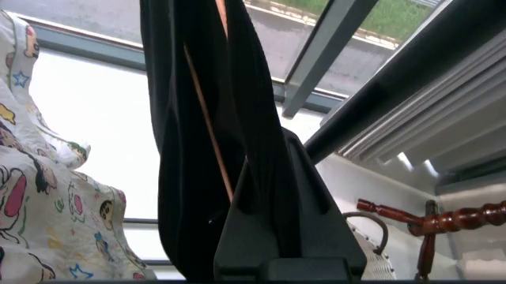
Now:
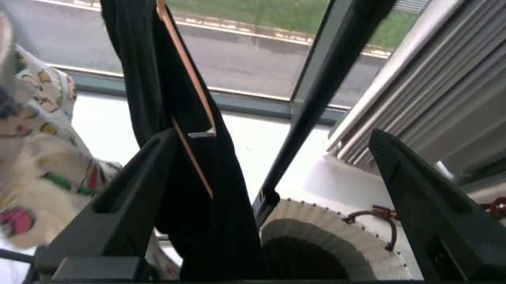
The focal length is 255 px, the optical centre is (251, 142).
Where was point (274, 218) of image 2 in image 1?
hidden
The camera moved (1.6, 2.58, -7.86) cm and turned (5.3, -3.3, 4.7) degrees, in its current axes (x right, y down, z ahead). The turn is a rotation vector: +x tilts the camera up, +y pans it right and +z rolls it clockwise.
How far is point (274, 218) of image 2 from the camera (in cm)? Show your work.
Same point in image 1: hidden, so can't triangulate
Depth by eye ≈ 83.5 cm
